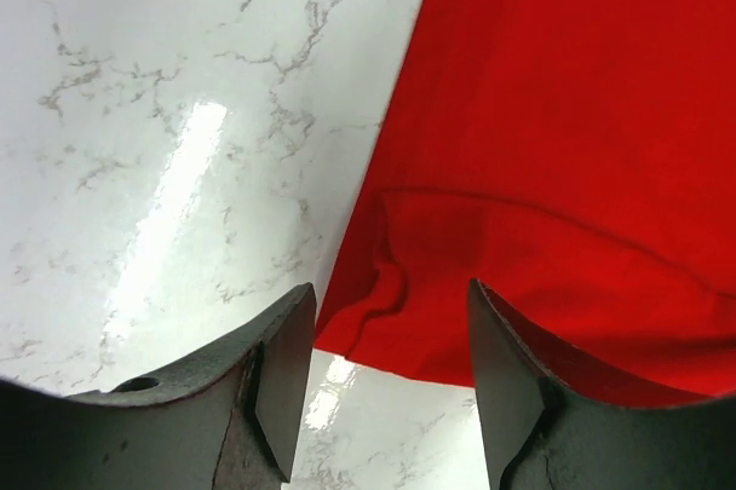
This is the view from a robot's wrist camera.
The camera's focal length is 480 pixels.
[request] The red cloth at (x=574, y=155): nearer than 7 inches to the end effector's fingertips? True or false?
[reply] True.
